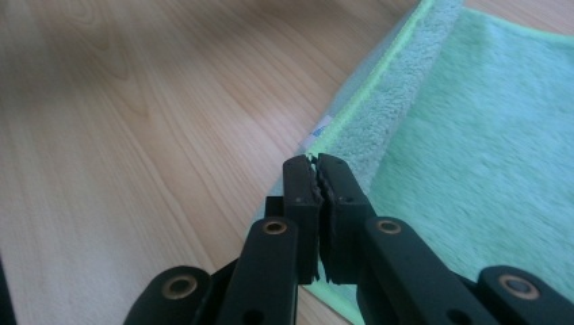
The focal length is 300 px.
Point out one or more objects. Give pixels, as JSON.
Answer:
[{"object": "yellow-green hem", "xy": [360, 94]}]

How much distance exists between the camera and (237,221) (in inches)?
6.33

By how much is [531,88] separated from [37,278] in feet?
1.043

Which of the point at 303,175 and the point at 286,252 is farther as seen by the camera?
the point at 303,175

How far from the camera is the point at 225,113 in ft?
0.637

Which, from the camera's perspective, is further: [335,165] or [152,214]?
[152,214]

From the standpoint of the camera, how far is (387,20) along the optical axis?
9.22 inches

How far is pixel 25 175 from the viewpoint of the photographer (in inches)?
6.94

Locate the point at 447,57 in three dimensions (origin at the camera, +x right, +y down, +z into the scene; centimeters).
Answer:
(11.5, -7.5, 21.0)

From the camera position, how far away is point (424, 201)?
16.2 cm

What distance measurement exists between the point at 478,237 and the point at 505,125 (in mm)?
83

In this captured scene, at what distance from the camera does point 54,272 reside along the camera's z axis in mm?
150

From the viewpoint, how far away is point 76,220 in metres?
0.163

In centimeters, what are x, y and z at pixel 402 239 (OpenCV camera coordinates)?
(2.6, 1.7, 6.6)

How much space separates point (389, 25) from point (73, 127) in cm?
24.0

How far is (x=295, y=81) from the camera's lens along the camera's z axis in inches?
8.09

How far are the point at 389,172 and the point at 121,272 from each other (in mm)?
154

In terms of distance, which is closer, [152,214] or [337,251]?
[337,251]
